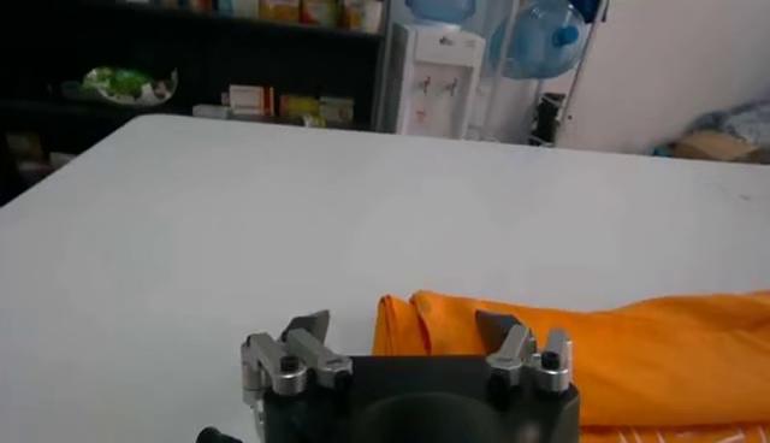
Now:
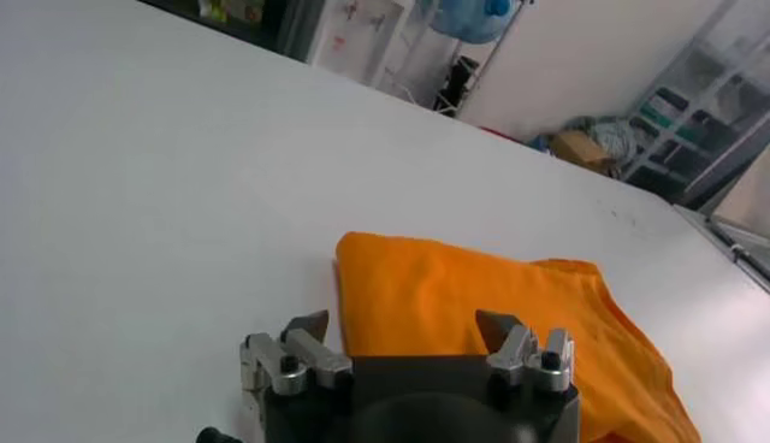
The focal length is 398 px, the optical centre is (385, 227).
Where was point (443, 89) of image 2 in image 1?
[533, 130]
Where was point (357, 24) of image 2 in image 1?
[434, 95]
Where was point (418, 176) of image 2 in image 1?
[490, 200]
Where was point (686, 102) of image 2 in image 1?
out of view
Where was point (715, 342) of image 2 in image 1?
out of view
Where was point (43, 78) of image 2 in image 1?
[191, 186]
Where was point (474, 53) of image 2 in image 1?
[557, 87]
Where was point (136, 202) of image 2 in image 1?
[250, 254]
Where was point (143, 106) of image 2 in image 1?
[254, 190]
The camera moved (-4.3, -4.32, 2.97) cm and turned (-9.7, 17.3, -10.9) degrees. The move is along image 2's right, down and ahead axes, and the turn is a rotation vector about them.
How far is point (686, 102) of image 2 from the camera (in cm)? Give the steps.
Same point in image 1: out of view, so can't triangulate
Depth ≈ 227.2 cm
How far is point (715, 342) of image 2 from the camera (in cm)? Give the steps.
Same point in image 1: out of view, so can't triangulate
Depth ≈ 46.7 cm
